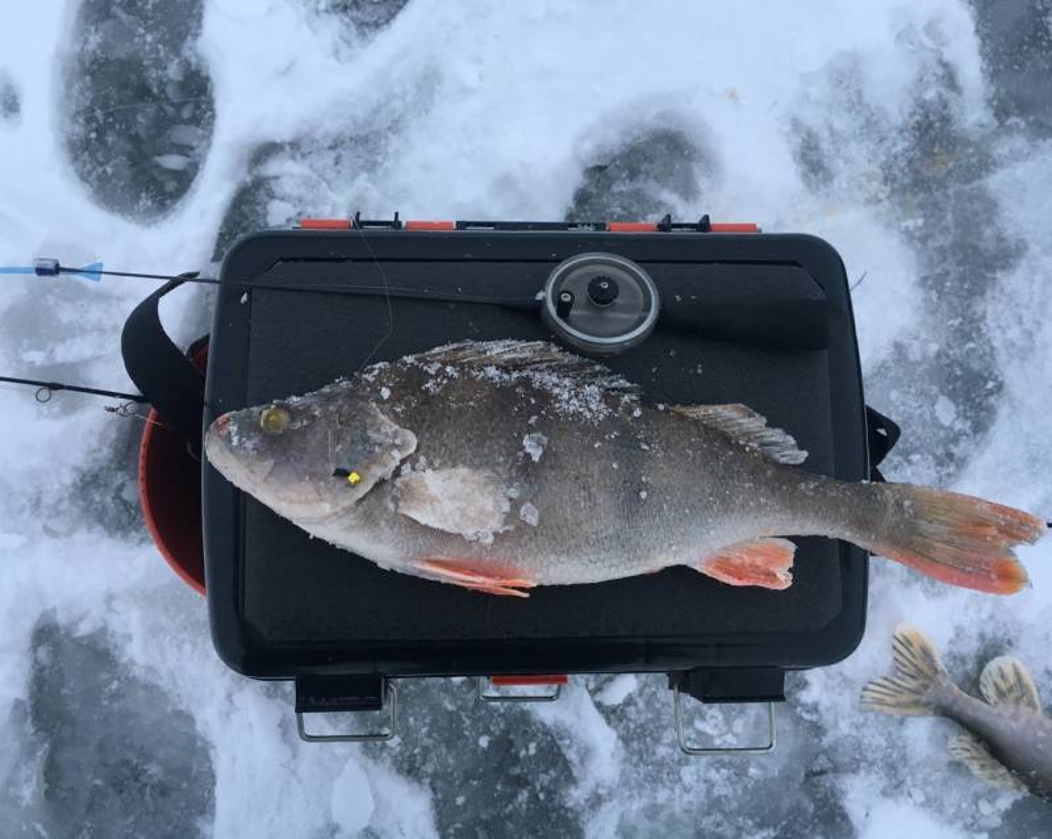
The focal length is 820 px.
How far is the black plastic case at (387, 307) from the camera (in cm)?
48.6
